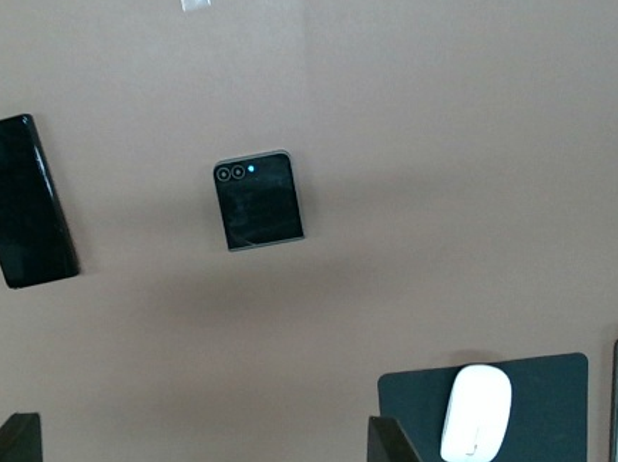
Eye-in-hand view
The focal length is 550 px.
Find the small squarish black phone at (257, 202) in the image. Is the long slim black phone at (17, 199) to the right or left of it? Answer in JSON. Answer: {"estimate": "left"}
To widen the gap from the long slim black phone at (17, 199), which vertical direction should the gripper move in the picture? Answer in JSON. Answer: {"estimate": "down"}
